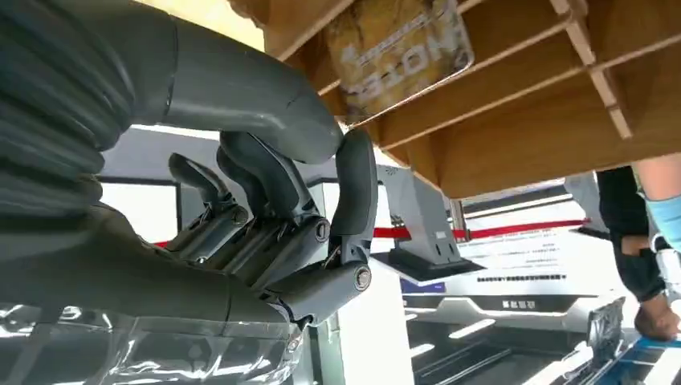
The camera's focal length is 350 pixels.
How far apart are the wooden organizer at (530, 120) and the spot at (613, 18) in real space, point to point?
75 millimeters
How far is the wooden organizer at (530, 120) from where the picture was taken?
201 millimeters
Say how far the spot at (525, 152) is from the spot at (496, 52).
87 millimeters
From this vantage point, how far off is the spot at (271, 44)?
163 millimeters
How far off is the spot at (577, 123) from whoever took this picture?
184 millimeters
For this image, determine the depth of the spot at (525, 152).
200 millimeters
